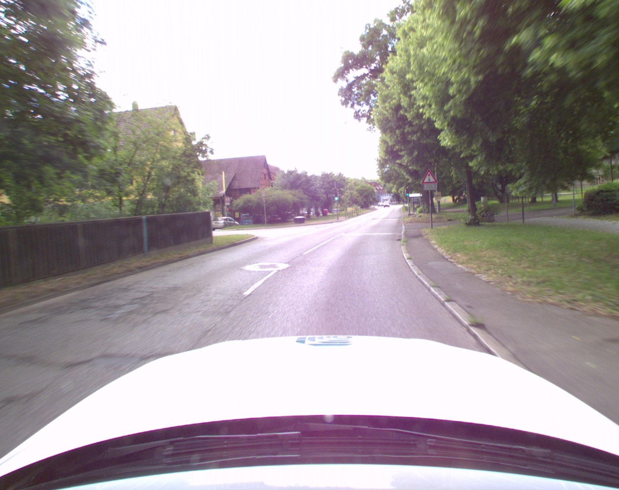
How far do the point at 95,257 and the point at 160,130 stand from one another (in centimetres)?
688

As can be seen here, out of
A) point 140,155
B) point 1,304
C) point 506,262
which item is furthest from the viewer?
point 140,155

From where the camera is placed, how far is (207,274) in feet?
27.3

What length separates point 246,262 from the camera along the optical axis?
990 centimetres

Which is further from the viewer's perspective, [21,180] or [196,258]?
[196,258]

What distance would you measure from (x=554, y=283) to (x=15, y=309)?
805 centimetres

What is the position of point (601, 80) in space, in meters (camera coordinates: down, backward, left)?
(-1.89, -3.76, -3.42)

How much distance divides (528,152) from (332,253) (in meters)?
6.47

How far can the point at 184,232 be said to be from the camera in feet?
38.1

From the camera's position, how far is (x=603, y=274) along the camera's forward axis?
18.2ft

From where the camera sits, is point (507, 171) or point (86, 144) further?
point (507, 171)

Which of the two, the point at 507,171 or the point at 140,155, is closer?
the point at 507,171

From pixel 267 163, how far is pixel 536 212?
44.8 meters

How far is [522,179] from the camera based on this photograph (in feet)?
32.2

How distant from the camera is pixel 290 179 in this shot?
4406 cm

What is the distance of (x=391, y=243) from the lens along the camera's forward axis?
1430 centimetres

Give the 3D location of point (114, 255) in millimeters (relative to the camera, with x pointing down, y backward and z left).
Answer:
(209, -8435, 4603)

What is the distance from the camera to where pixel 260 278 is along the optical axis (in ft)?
25.0

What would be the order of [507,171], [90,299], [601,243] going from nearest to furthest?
[90,299]
[507,171]
[601,243]

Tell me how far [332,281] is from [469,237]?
7.90 metres

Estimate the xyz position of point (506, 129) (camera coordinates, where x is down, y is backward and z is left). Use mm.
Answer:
(-3379, -9796, -5854)

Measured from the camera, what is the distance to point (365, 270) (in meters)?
8.38

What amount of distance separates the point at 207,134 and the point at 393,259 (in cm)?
1117
